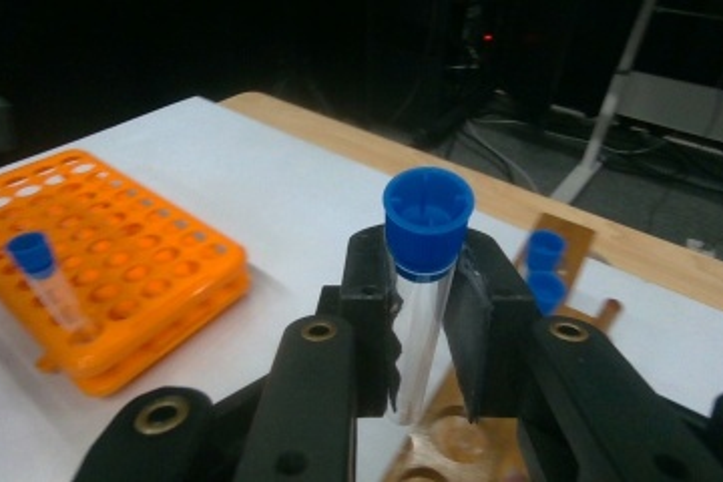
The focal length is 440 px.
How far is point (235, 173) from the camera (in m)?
0.47
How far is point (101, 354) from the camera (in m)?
0.24
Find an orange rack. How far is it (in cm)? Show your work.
Position in the image: (131, 250)
Edges: (13, 312), (159, 195)
Size in the image = sqrt((159 - 13)^2 + (312 - 195)^2) = 187 px
True size ≈ 12.6 cm
Distance from the camera = focal length * true size / size in the image = 440 * 12.6 / 187 = 29.6 cm
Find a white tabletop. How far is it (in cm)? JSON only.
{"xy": [282, 181], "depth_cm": 46.1}
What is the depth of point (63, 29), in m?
0.98
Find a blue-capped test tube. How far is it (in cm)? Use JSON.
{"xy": [418, 302], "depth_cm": 8.0}
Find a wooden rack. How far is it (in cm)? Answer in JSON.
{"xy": [575, 250], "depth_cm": 25.6}
